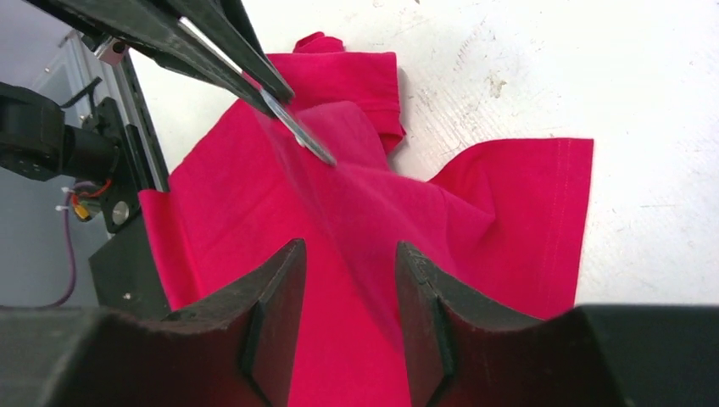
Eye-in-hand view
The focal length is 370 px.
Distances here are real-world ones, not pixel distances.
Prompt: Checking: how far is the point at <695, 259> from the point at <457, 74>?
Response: 21.6 cm

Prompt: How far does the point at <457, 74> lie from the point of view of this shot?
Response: 32.0 cm

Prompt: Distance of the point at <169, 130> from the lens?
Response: 47.0 cm

